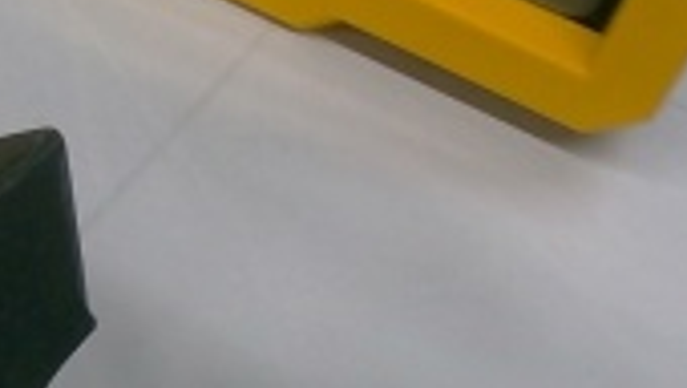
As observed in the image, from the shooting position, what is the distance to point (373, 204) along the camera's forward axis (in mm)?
174

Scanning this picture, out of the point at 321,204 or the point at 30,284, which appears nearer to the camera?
the point at 30,284

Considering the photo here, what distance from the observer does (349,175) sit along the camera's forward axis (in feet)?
0.582

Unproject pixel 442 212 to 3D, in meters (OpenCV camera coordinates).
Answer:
(0.020, 0.004, 0.176)

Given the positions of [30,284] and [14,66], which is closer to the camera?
[30,284]

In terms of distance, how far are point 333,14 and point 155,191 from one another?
0.056 metres

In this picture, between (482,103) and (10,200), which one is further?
(482,103)

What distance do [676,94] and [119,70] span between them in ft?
0.441

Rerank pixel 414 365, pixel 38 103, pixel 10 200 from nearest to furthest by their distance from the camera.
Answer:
pixel 10 200, pixel 414 365, pixel 38 103

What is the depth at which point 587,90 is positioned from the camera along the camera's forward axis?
17.6cm

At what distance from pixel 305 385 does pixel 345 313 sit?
1.6 cm

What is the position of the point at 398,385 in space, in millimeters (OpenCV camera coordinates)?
(10, 32, 150)

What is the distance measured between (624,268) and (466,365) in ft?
0.145

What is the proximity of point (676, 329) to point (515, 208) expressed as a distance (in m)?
0.040

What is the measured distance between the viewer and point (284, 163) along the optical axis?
176 mm

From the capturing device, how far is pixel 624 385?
0.520 ft

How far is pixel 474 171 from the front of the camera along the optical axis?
0.185m

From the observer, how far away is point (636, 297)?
0.565 feet

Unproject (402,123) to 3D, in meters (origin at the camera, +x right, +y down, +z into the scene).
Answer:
(0.013, -0.015, 0.190)

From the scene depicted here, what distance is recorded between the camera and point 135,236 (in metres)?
0.159

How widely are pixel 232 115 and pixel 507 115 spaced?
6.2 cm

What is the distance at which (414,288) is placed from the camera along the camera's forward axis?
0.535ft

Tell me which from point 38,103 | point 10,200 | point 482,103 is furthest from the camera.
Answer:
point 482,103
